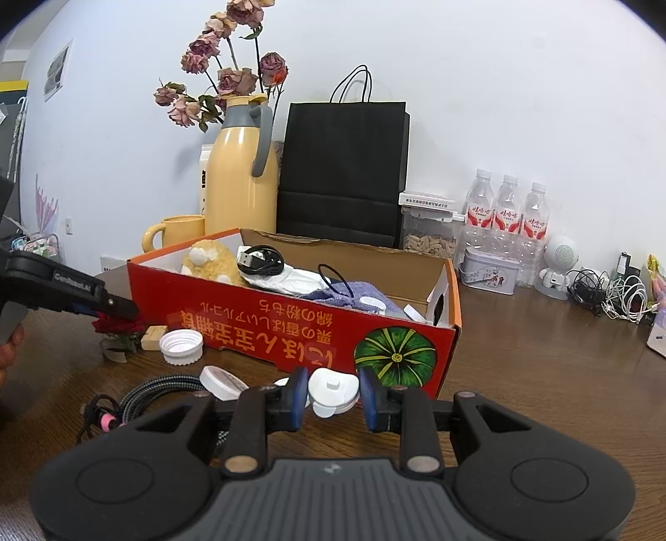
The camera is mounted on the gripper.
Work out whether the white screw cap at (182, 346) or the black paper bag at (343, 170) is the more distant one. Answer: the black paper bag
Let me know the depth of the rose at (114, 327). [inches] A rough figure will do. Spell it out. Answer: nine inches
If I'm looking through this camera, how far away is the small wooden block at (152, 336) (inches)? A rough figure will do. Spell it out. Answer: ten inches
The point at (374, 309) and the point at (154, 174): how much farther off is the second one (inches)? A rough figure will do. Spell it out. Answer: twenty-three inches
The box at (291, 325): less than 4 inches from camera? Answer: no
